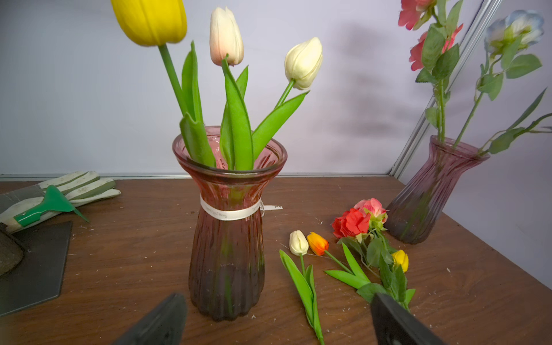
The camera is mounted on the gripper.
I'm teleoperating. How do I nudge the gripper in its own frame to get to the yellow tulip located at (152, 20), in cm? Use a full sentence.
Move the gripper 6.2 cm to the left, 11.3 cm up and 5.9 cm forward.

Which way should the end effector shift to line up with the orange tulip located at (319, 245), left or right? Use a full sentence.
To grasp the orange tulip located at (319, 245), the jaws have to slide right.

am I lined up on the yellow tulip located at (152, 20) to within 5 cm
No

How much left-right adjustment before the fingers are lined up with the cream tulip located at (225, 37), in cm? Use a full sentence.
The lateral shift required before the jaws line up with the cream tulip located at (225, 37) is 4.8 cm to the left.

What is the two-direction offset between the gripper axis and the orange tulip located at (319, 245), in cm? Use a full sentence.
It's 8.2 cm to the right and 17.2 cm down in the gripper's frame.

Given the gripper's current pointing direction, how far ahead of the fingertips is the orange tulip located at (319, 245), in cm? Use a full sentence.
In the pointing direction, the distance still to close between the jaws and the orange tulip located at (319, 245) is 22.0 cm.

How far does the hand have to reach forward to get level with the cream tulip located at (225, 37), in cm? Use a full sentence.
The forward distance from the fingertips along the approach axis to the cream tulip located at (225, 37) is 15.9 cm.

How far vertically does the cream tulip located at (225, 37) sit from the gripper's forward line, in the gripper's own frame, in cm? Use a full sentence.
The gripper's vertical error to the cream tulip located at (225, 37), expressed in its own frame, is 12.3 cm up.

